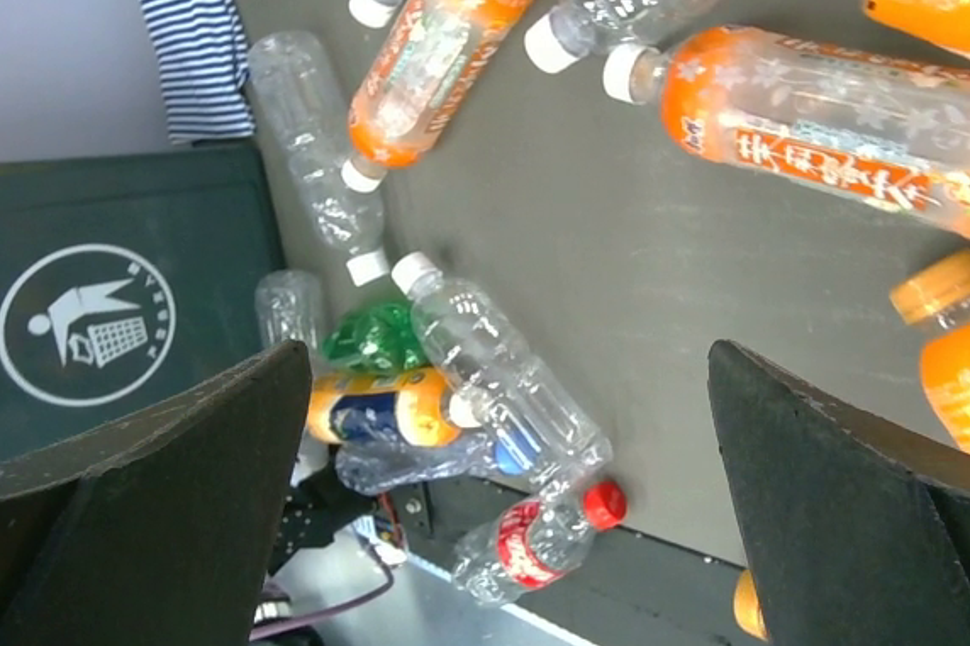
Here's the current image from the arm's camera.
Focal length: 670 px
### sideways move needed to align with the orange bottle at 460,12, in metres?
About 0.033 metres left.

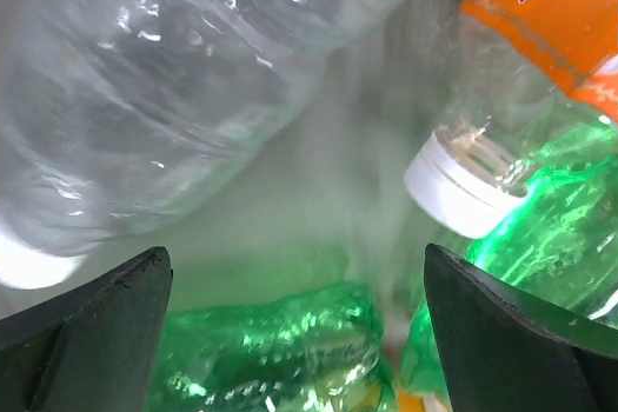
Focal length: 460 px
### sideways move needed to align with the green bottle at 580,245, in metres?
About 0.079 metres right.

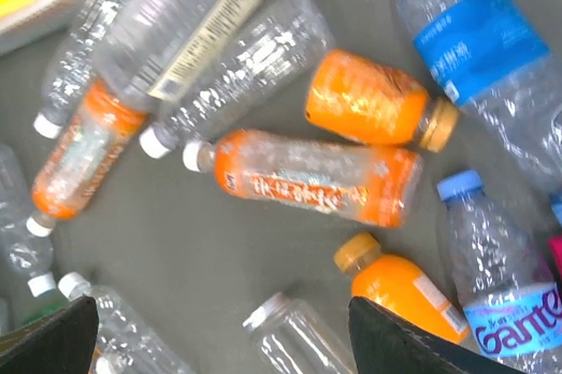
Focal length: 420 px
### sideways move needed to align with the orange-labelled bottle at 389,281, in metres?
About 0.131 metres right.

